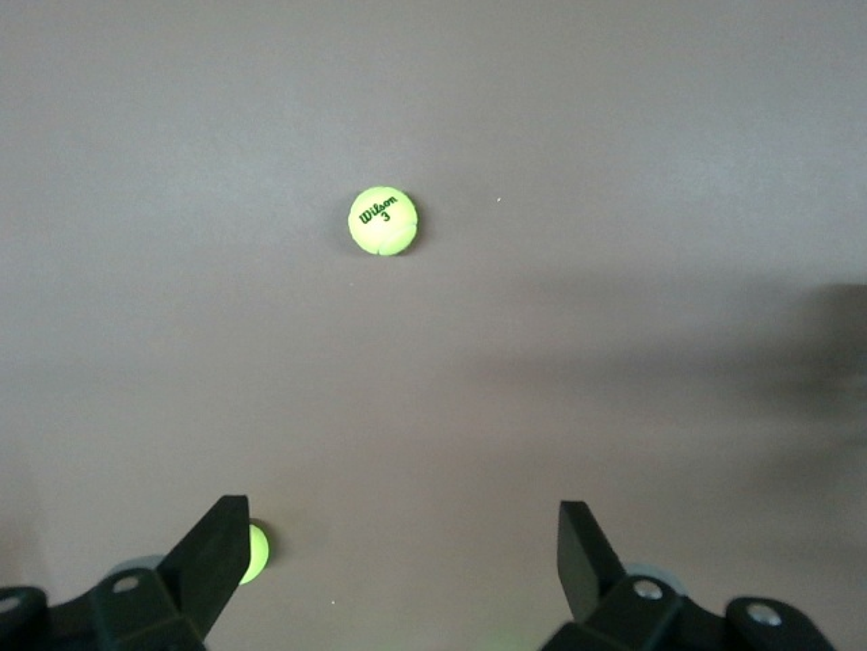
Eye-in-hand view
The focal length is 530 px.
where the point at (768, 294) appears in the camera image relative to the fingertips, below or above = Above.
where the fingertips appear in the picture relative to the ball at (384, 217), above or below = Below.
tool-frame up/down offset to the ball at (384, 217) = Up by 141 millimeters.
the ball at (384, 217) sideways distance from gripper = Left by 42 millimeters.
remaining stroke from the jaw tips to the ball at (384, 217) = 358 millimeters.
